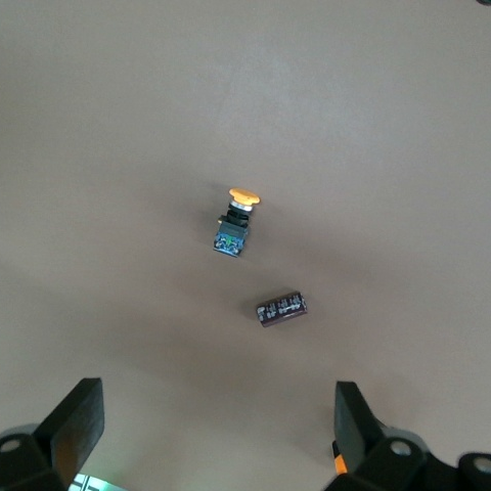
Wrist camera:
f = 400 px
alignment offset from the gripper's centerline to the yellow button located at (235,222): left by 2 millimetres and up by 52 millimetres
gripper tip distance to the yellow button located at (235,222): 337 millimetres
